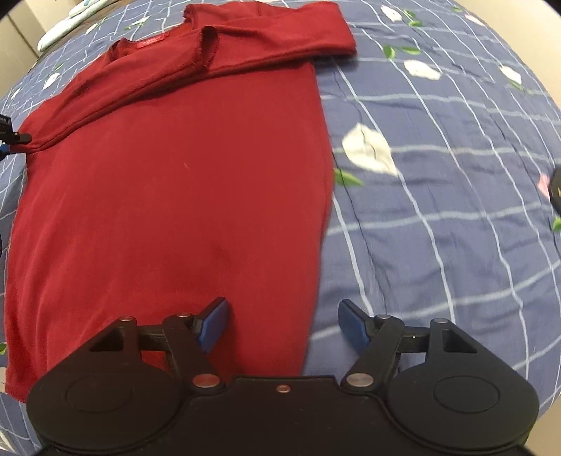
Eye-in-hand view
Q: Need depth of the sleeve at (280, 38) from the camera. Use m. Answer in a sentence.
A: It's about 0.226 m away.
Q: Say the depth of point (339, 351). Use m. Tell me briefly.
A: Maybe 0.155 m.
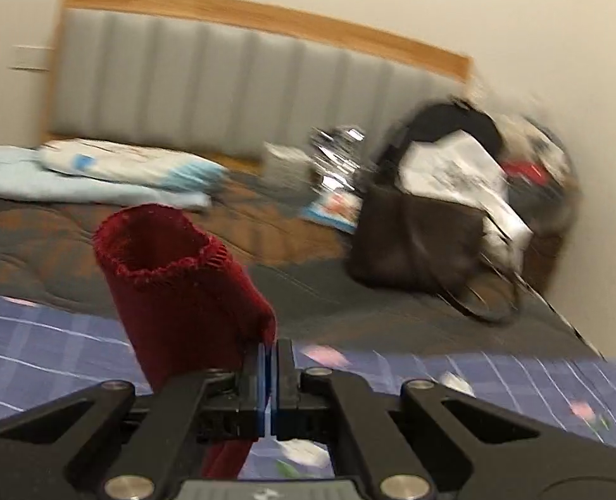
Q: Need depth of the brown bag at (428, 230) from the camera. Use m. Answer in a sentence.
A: It's about 0.897 m away.
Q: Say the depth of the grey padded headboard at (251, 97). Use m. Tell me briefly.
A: Maybe 1.430 m.
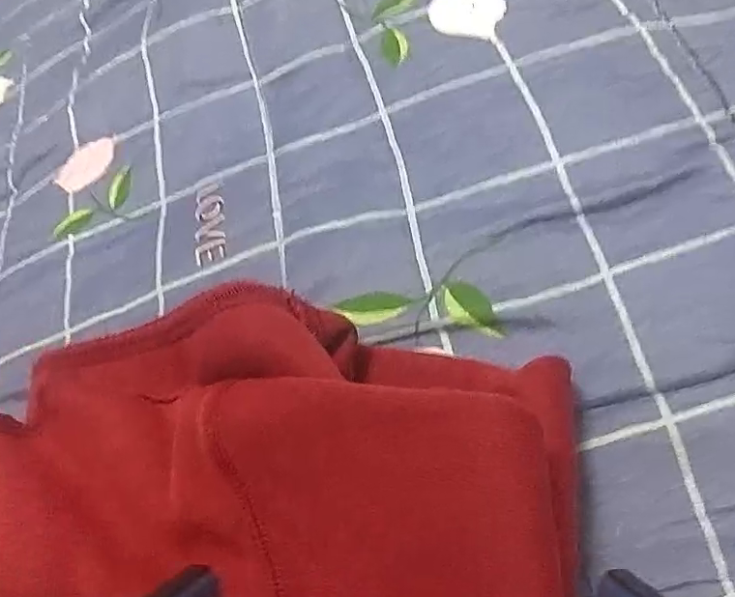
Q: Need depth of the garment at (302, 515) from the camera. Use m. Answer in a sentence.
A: It's about 0.222 m away.
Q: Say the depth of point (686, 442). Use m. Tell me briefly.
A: Maybe 0.230 m.
